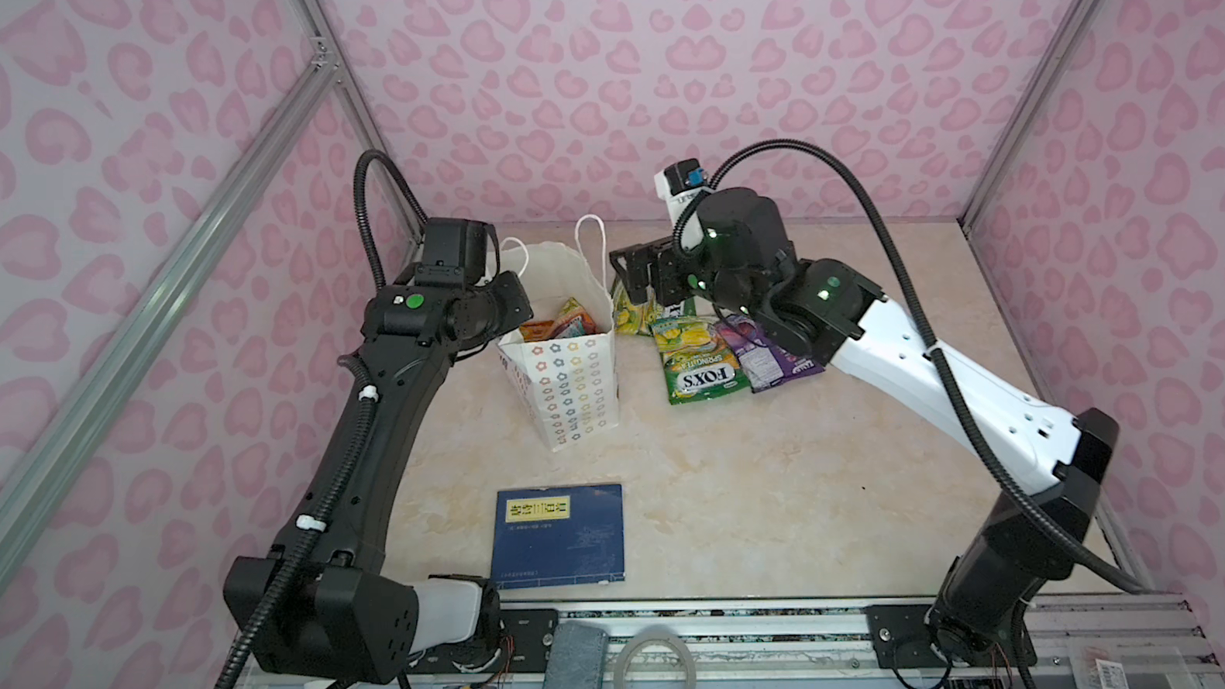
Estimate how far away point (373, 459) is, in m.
0.44
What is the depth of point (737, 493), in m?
0.88
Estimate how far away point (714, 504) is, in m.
0.86
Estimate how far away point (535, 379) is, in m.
0.76
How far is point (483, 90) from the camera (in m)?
1.03
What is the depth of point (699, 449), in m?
0.92
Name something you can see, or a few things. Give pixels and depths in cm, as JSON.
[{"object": "dark blue booklet", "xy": [571, 524], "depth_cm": 84.1}]
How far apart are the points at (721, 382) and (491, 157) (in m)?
0.62
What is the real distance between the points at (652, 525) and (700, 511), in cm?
7.3
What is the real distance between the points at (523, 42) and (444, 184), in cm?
36.6
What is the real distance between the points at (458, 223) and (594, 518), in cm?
49.6
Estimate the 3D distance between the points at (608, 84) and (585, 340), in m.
0.50
